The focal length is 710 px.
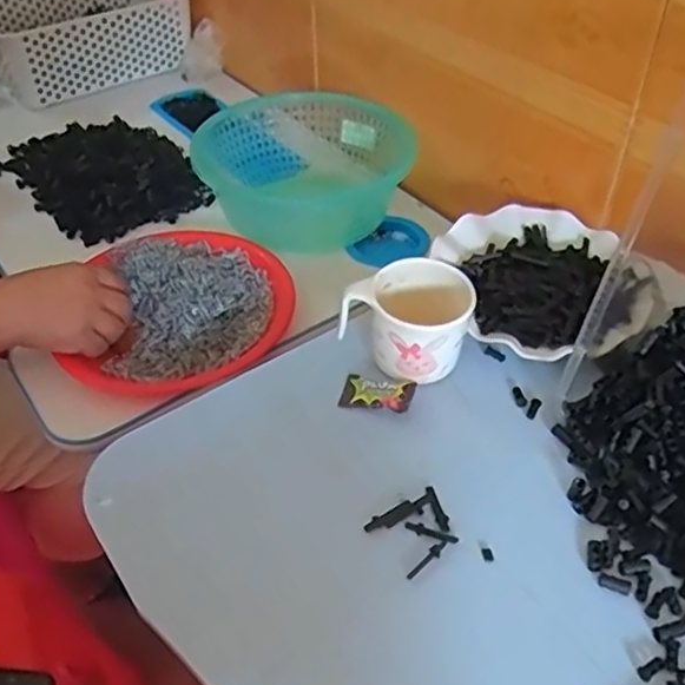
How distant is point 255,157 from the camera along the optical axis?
0.872 meters

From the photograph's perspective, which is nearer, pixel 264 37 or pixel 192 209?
pixel 192 209

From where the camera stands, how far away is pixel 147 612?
1.403 ft

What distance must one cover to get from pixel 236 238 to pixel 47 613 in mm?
648

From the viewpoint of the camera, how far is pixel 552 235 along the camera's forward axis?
0.660 m

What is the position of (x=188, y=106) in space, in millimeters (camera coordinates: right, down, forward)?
(-233, -357, 1074)

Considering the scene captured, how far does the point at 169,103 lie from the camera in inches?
41.82

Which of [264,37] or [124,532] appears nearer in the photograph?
[124,532]

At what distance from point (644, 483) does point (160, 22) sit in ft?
3.181

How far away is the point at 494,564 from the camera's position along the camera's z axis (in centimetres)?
44.9

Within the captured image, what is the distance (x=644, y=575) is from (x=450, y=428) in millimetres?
156

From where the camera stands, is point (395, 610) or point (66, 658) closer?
point (395, 610)

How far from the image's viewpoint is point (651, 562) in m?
0.445

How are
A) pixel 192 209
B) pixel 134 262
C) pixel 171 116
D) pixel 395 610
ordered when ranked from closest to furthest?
pixel 395 610 → pixel 134 262 → pixel 192 209 → pixel 171 116

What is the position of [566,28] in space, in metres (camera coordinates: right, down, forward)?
(0.184, -0.257, 0.581)

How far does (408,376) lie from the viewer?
0.535m

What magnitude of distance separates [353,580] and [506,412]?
0.177m

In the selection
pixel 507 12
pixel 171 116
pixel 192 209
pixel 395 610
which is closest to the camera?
pixel 395 610

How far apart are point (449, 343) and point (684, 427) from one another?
0.547ft

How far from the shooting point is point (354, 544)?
456mm

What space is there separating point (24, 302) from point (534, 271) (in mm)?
440

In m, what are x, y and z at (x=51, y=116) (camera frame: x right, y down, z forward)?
(-0.446, -0.346, 1.088)

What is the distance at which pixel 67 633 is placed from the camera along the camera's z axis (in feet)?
3.446
